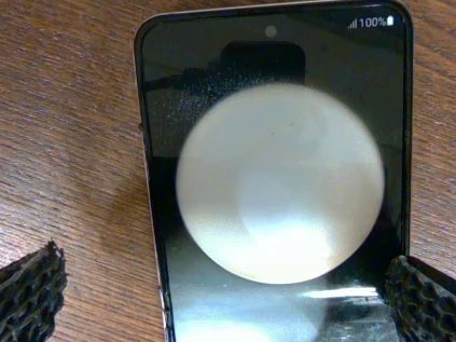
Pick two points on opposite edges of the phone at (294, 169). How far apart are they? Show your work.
Actual size ≈ 7.3 cm
Edges: (147, 171), (409, 168)
Size in pixels = √((409 − 147)² + (171 − 168)²) = 262 px
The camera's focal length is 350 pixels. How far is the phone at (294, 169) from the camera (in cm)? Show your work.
Depth = focal length × actual size ÷ size in pixels = 350 × 7.3 ÷ 262 = 9.8 cm
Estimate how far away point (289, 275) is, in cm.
10.0
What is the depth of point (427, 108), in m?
0.099
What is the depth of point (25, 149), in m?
0.107
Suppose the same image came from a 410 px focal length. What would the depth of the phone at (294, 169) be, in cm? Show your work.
Depth = focal length × actual size ÷ size in pixels = 410 × 7.3 ÷ 262 = 11.4 cm
